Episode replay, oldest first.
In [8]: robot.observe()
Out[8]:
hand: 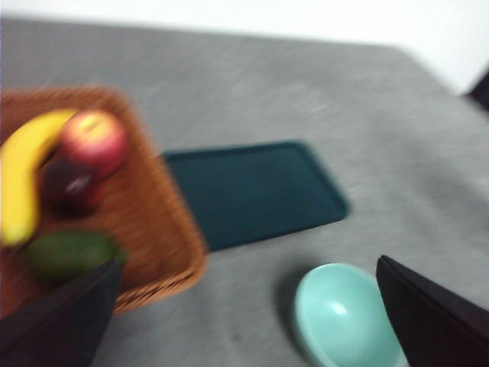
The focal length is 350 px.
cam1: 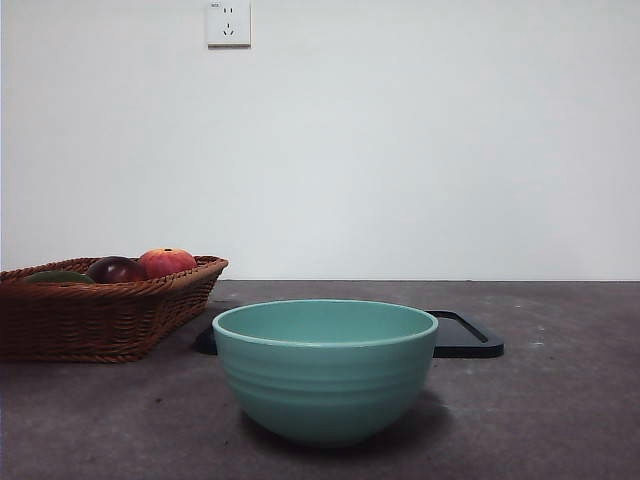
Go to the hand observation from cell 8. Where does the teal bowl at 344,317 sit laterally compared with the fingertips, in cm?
10.7 centimeters right
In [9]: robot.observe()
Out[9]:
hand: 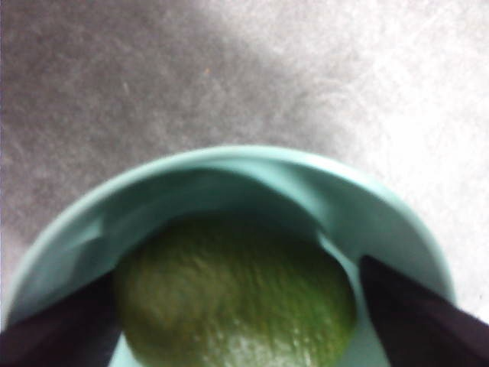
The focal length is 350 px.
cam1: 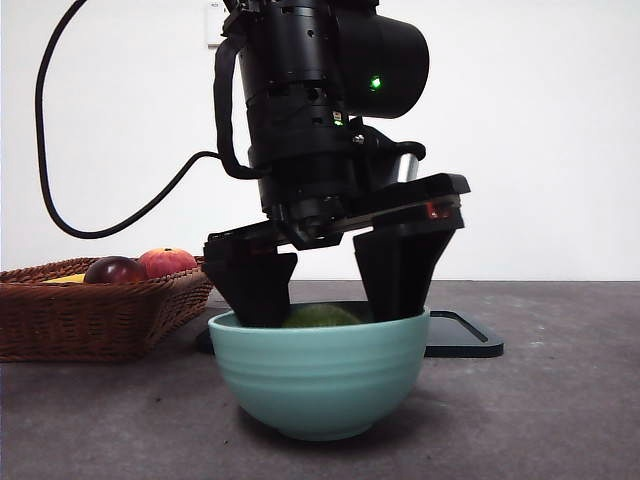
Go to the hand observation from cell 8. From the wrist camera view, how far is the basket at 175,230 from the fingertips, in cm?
Roughly 25.1 centimeters
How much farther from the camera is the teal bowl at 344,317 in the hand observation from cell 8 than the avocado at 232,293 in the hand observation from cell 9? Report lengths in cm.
30.6 centimeters
